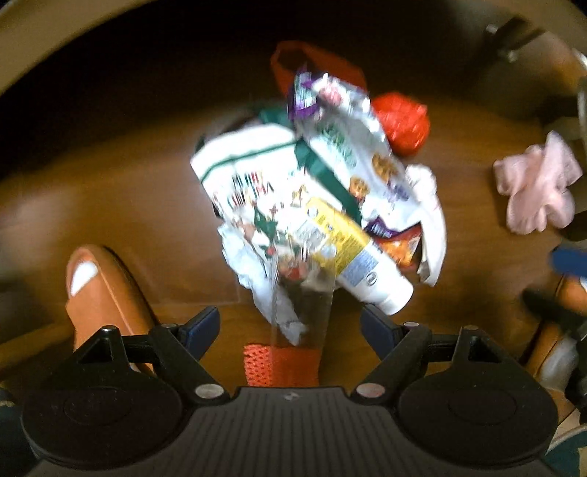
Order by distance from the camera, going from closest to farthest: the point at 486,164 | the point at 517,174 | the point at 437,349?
the point at 437,349 < the point at 517,174 < the point at 486,164

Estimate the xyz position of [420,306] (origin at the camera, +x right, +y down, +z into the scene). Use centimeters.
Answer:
(16.1, 7.6, 30.7)

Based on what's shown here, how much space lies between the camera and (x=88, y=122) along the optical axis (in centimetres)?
28.0

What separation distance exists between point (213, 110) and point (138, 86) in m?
0.124

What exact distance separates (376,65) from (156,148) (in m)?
0.286

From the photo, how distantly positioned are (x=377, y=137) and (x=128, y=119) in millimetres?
298

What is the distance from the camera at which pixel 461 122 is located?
0.924ft

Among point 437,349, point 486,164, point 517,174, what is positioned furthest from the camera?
point 486,164

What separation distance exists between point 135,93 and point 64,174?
0.157 metres

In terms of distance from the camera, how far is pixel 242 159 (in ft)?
0.756

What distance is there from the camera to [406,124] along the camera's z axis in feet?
0.773

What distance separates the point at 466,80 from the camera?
275 mm

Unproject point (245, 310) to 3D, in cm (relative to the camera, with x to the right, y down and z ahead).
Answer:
(-5.1, 7.6, 30.7)

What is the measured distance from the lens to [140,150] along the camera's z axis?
0.286m

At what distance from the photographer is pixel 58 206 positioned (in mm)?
293

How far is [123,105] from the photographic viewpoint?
279 millimetres

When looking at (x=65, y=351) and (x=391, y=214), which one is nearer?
(x=391, y=214)

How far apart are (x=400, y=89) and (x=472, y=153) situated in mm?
125

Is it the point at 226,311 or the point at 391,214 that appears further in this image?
the point at 226,311

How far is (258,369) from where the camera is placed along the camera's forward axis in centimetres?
30.0

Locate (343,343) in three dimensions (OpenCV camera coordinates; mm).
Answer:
(64, 119, 312)

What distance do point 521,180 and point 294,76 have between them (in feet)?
0.981

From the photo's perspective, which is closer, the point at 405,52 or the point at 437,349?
the point at 437,349
